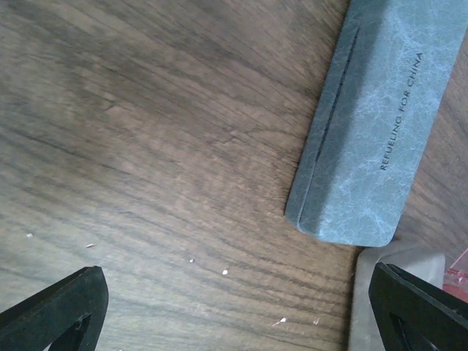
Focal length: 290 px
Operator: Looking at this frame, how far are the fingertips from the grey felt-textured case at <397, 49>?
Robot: ~5.6 in.
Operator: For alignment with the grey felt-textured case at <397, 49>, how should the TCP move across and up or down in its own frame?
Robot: Right by 3.3 in, up by 2.8 in.
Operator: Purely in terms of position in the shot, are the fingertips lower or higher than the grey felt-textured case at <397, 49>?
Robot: Lower.
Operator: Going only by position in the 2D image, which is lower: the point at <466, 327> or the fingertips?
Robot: The point at <466, 327>.
